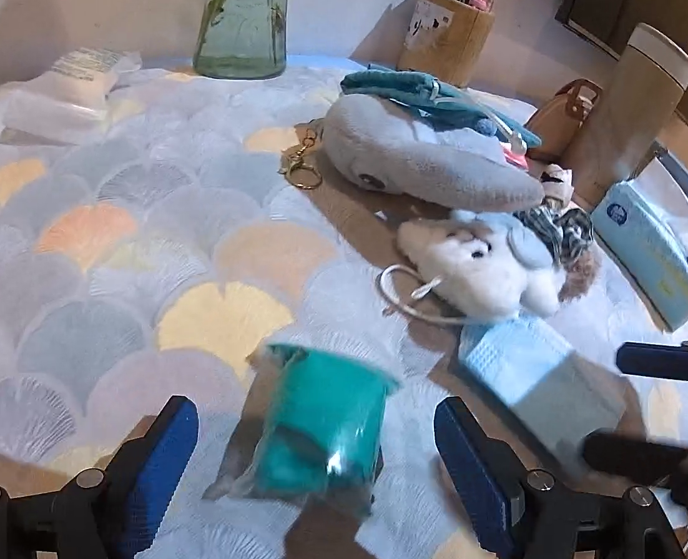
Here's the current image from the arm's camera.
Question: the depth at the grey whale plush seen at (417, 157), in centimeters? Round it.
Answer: 17 cm

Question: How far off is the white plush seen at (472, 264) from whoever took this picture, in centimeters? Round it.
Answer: 17 cm

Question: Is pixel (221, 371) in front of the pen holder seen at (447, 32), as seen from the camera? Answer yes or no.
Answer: yes

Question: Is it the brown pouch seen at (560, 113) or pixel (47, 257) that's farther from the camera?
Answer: the brown pouch seen at (560, 113)

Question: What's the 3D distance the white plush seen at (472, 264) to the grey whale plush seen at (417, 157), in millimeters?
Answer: 56 mm

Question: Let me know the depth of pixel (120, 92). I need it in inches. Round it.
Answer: 10 in

